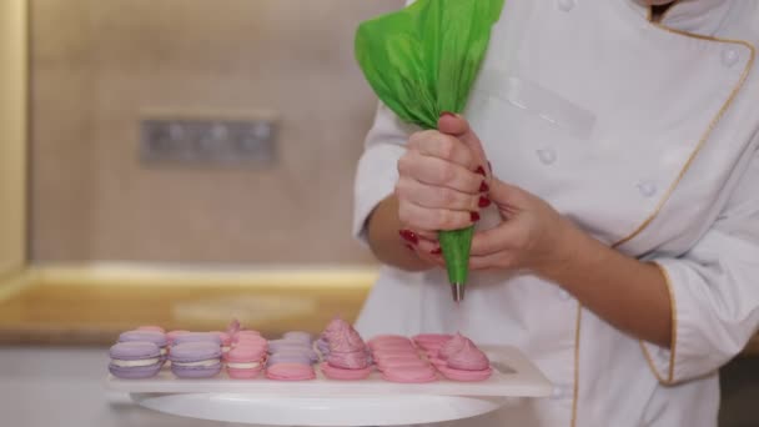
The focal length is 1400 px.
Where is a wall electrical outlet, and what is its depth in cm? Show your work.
Location: (207, 139)
Edges: (140, 137), (274, 140)
Size in pixels = √((274 - 140)² + (140 - 137)²) = 134 px
True size ≈ 24.3 cm
Distance = focal length · true size / size in pixels = 1400 · 24.3 / 134 = 253.9 cm
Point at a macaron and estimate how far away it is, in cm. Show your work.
Location: (410, 375)
Edges: (382, 373), (436, 375)
Size in pixels = √((436 - 382)² + (375 - 373)²) = 54 px
True size ≈ 4.4 cm
Distance = focal length · true size / size in pixels = 1400 · 4.4 / 54 = 114.1 cm
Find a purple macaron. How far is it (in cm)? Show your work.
Location: (135, 360)
Edges: (111, 361), (162, 360)
Size in pixels = √((162 - 111)² + (361 - 360)²) = 51 px
True size ≈ 4.1 cm
Distance = focal length · true size / size in pixels = 1400 · 4.1 / 51 = 112.5 cm
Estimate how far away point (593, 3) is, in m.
1.399
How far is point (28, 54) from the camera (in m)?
2.504
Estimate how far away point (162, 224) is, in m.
2.559
